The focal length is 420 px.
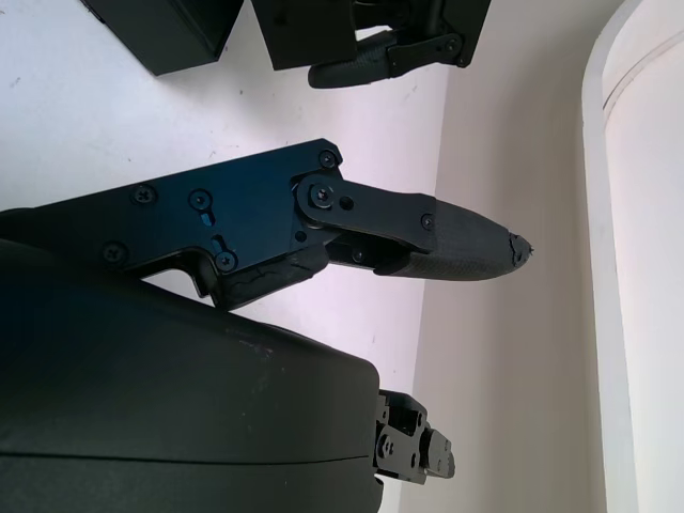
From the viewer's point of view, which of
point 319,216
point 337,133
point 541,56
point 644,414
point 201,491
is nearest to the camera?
point 201,491

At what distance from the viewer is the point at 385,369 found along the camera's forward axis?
1.647ft

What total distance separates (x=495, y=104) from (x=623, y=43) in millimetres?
244

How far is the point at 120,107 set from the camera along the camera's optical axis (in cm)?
17.6

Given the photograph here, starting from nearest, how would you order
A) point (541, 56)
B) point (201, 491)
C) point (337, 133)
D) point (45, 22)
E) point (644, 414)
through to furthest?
1. point (201, 491)
2. point (45, 22)
3. point (337, 133)
4. point (644, 414)
5. point (541, 56)

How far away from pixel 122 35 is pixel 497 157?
2.403 ft

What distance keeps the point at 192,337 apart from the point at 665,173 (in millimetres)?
890

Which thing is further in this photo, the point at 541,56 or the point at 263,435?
the point at 541,56

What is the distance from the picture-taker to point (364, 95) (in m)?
0.416

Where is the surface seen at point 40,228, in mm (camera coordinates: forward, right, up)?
(64, -48, 5)

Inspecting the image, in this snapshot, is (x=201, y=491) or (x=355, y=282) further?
(x=355, y=282)

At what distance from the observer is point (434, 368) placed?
25.15 inches

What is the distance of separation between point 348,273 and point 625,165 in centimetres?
62.7

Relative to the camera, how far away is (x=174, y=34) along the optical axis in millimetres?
166

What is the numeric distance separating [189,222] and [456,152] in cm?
80.6

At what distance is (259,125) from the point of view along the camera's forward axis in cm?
26.2

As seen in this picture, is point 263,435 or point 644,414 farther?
point 644,414

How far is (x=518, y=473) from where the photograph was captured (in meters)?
0.572

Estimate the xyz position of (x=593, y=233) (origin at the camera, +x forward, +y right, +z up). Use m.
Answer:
(0.621, 0.361, 0.036)

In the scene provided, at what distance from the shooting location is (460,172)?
2.634ft

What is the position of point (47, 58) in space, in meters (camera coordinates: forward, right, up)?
(0.150, -0.110, 0.072)

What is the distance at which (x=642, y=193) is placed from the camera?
717 millimetres
